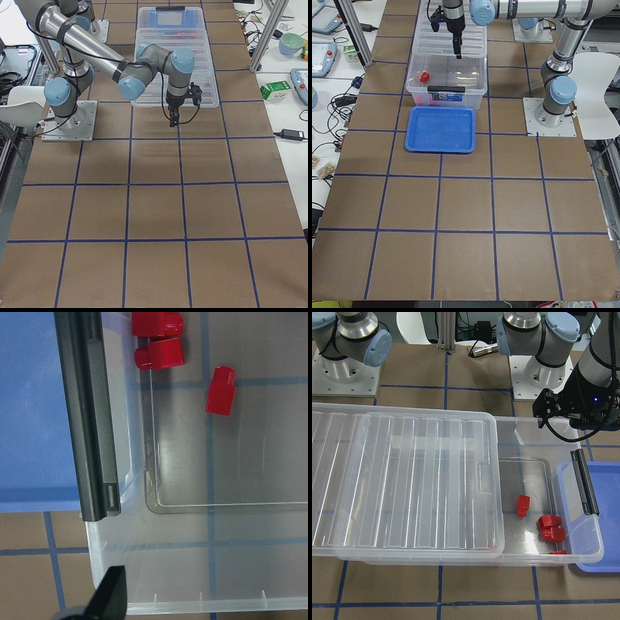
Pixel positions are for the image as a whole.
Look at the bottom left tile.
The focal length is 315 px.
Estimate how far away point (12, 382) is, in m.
0.405
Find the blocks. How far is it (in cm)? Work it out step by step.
Position in the image: (222, 389)
Endpoints: (217, 413), (226, 366)
Size in pixels = √((226 − 217)² + (413 − 366)²) = 48 px
Actual size ≈ 5.8 cm
Depth = focal length × actual size / size in pixels = 315 × 5.8 / 48 = 38.1 cm
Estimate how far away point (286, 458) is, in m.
0.438
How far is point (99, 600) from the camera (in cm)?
11.6
